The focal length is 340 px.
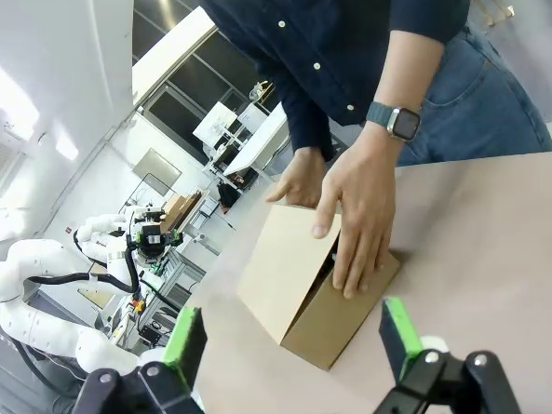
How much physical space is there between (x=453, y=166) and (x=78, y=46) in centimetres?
315.4

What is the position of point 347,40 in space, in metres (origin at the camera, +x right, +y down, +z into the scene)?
(0.116, -0.271, 0.491)

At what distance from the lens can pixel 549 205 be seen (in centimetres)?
28.8

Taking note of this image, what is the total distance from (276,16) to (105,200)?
597.8 centimetres

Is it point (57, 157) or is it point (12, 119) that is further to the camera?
point (57, 157)

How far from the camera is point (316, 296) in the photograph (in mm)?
408

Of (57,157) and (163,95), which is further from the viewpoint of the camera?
(163,95)

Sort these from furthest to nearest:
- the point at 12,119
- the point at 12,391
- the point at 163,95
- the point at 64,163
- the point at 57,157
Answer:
the point at 163,95 > the point at 64,163 > the point at 57,157 > the point at 12,391 > the point at 12,119

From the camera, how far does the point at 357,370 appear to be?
376 millimetres

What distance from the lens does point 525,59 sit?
1.59 metres

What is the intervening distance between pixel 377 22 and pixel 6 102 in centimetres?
274.3

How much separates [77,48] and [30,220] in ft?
10.23

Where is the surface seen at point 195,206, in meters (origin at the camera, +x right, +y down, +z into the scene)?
(-0.584, -0.008, 2.402)

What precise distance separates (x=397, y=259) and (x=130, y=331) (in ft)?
7.48

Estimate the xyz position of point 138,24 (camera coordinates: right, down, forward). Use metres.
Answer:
(-2.635, -3.506, 5.404)

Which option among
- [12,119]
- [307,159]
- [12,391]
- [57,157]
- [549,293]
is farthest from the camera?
[57,157]

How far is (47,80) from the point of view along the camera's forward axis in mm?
2323

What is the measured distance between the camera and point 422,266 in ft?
1.34

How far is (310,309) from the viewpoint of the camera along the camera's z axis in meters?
0.41

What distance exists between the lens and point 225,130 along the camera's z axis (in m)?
5.02

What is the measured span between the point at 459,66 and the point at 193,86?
6602 mm

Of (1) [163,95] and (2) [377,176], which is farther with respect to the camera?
(1) [163,95]

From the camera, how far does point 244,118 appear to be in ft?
16.33
